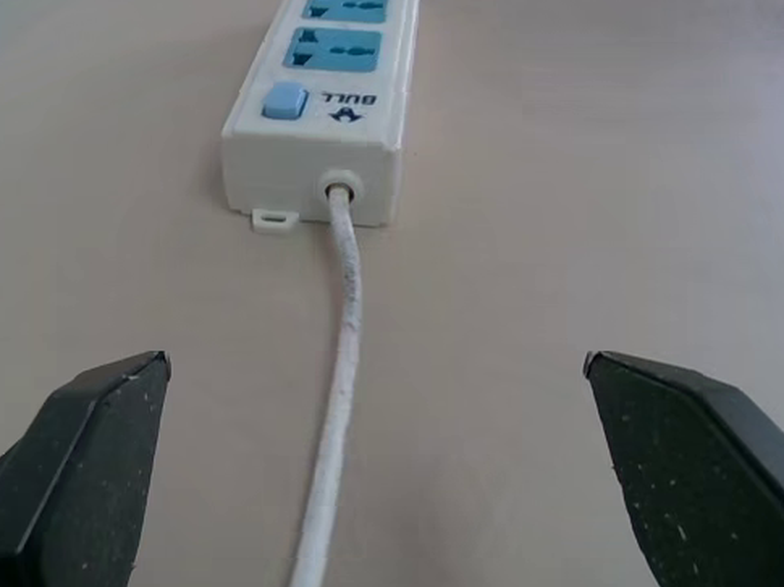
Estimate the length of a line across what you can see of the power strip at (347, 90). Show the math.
True size ≈ 5.3 cm
Edge pixels: (247, 80), (407, 97)
Size in the image = √((407 - 247)² + (97 - 80)²) = 161 px
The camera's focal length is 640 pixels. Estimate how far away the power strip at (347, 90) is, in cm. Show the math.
Distance from the camera = focal length · true size / size in the image = 640 · 5.3 / 161 = 21.1 cm
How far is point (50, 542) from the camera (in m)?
0.06
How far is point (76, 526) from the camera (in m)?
0.07
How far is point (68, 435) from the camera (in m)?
0.07
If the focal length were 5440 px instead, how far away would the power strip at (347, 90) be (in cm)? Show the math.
Distance from the camera = focal length · true size / size in the image = 5440 · 5.3 / 161 = 179.1 cm
